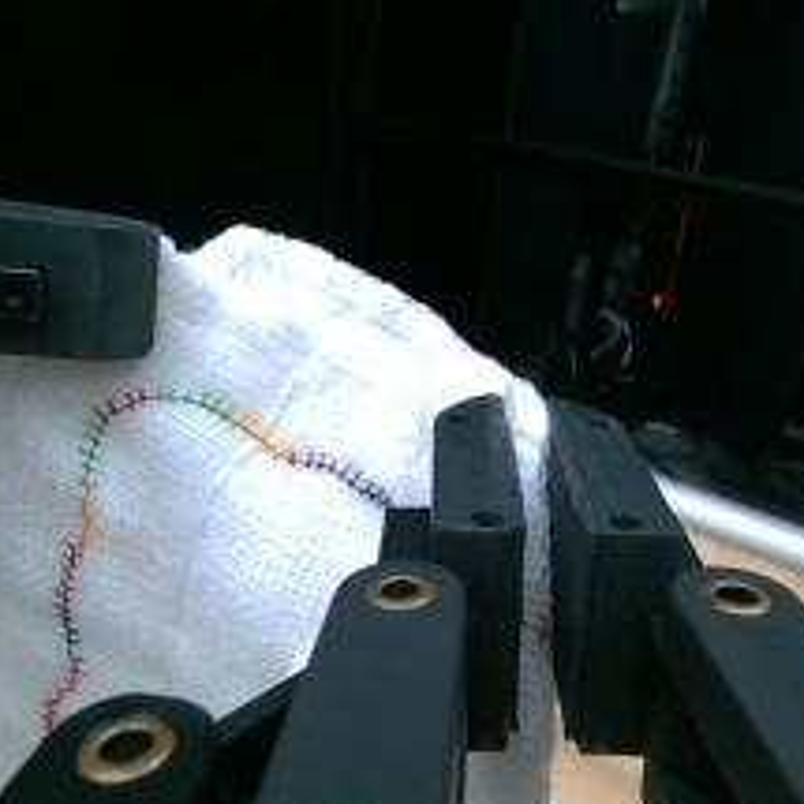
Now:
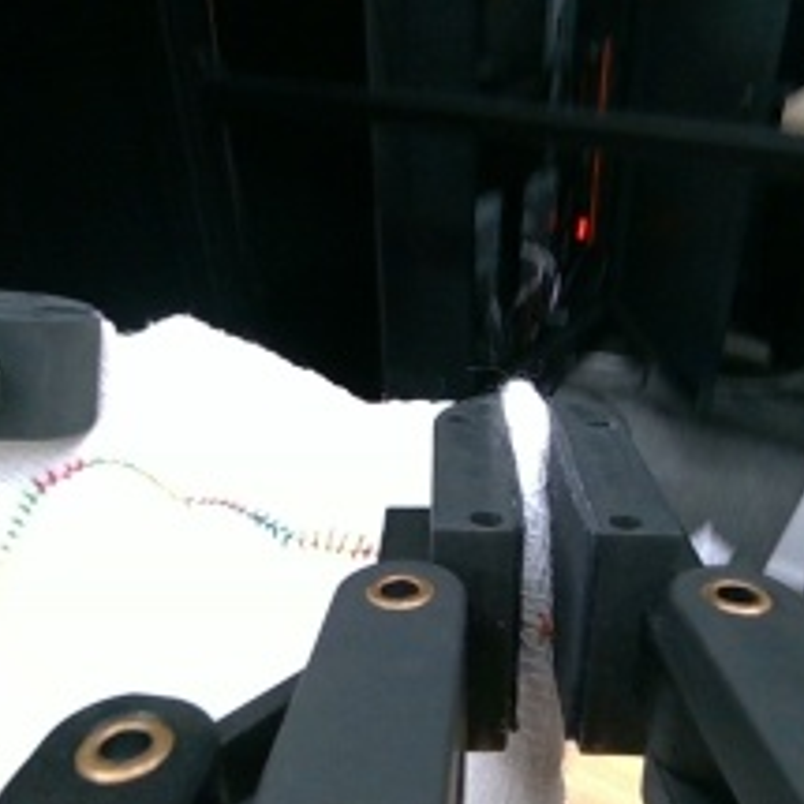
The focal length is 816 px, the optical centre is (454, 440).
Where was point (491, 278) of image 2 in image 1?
[572, 332]
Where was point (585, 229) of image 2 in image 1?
[659, 303]
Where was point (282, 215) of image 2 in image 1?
[398, 243]
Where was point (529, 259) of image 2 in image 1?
[607, 321]
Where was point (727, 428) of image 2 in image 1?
[776, 500]
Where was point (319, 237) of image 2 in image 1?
[429, 267]
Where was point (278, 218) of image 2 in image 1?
[394, 246]
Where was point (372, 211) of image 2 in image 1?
[484, 248]
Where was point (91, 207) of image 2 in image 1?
[243, 208]
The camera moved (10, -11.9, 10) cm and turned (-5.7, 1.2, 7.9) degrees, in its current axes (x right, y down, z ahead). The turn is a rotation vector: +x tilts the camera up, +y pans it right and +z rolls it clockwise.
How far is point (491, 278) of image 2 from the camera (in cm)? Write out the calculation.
Match in image 1: (572, 332)
Lens distortion: small
Without the rotation = (572, 332) rotated by (5.7, -1.2, -7.9) degrees = (535, 234)
Disparity in x = 535 - 491 = 44 px
Pixels from centre = 535 - 454 = 81 px
Depth = (focal length * move right - pixels from centre * move ahead) / disparity = (816 * 10 - 81 * 10) / 44 = (8160 - 810) / 44 = 7350 / 44 = 167.0 cm
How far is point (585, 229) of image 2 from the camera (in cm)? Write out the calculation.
Match in image 1: (659, 303)
Lens distortion: small
Without the rotation = (659, 303) rotated by (5.7, -1.2, -7.9) degrees = (619, 192)
Disparity in y = 192 - 229 = -37 px
Pixels from centre = 192 - 440 = -248 px
Depth = (focal length * move down - pixels from centre * move ahead) / disparity = (816 * (-11.9) - (-248) * 10) / (-37) = (-9710.4 - (-2480)) / (-37) = -7230.4 / (-37) = 195.4 cm
